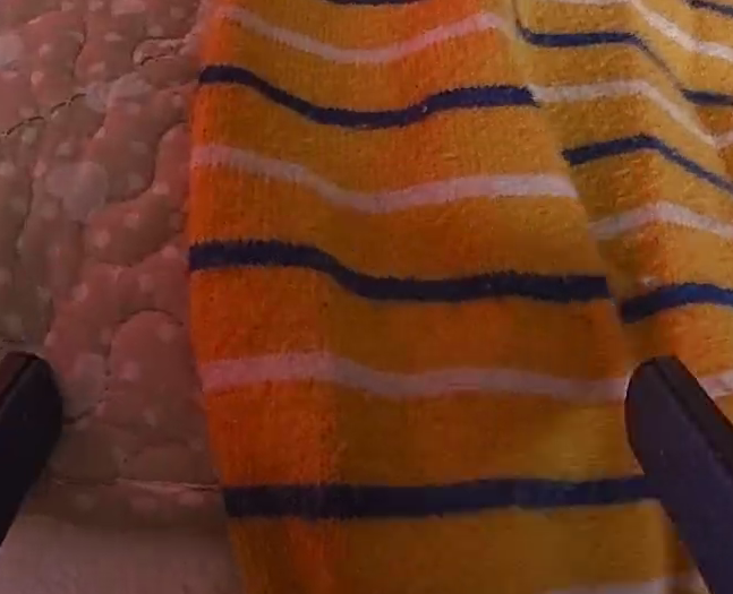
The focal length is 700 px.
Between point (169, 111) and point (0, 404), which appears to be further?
point (169, 111)

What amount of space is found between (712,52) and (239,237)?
0.166m

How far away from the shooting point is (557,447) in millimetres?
119

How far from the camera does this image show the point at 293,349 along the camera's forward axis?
115 mm

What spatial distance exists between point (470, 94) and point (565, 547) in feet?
0.305

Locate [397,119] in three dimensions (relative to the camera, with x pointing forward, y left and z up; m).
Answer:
(0.142, -0.007, 0.037)

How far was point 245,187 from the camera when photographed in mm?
129

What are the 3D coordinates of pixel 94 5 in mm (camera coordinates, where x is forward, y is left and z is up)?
(149, 67, 69)

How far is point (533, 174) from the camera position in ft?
0.451

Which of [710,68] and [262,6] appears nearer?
[262,6]

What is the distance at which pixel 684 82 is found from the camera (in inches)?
7.44

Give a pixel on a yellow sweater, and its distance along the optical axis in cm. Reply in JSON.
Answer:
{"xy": [580, 137], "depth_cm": 15.7}

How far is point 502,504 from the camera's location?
112 millimetres

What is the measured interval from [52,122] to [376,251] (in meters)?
0.073

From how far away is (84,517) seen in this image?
112mm

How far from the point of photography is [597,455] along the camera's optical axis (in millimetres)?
121

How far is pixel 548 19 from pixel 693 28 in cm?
6.1

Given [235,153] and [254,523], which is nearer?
[254,523]
